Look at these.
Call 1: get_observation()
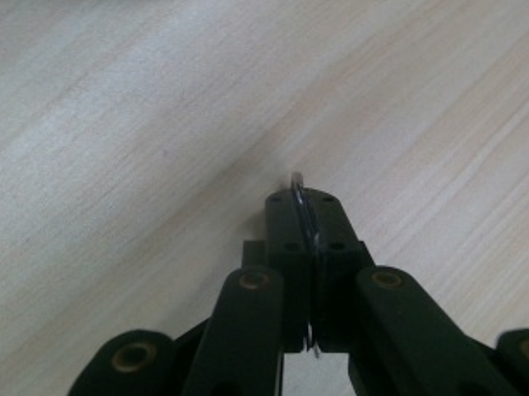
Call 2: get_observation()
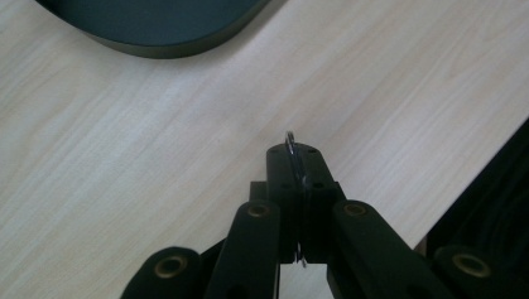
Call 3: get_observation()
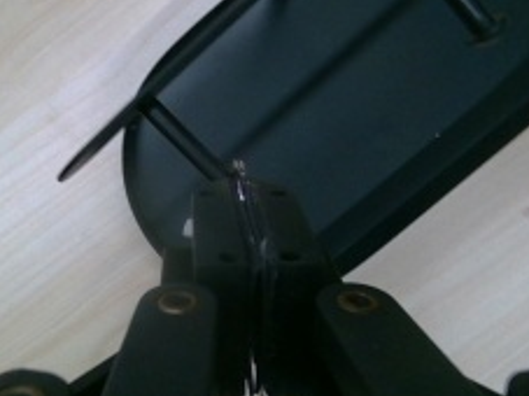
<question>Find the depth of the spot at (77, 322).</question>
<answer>290 mm</answer>
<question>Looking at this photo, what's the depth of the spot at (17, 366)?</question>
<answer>288 mm</answer>
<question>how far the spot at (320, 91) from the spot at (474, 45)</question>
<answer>91 mm</answer>
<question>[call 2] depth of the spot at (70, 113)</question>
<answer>161 mm</answer>
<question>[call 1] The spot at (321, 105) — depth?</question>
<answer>124 mm</answer>
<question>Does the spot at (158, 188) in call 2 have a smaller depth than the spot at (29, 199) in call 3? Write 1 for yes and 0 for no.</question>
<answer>1</answer>
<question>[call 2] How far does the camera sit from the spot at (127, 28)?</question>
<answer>163 mm</answer>
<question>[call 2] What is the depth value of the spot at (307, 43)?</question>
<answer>181 mm</answer>
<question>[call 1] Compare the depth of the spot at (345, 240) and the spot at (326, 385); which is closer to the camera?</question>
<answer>The spot at (345, 240)</answer>
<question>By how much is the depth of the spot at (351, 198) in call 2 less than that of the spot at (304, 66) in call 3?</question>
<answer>95 mm</answer>
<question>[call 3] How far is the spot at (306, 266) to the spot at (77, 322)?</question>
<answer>248 mm</answer>
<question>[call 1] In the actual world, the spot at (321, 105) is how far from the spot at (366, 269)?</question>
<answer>66 mm</answer>
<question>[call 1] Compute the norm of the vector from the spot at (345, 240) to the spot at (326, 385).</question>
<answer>82 mm</answer>
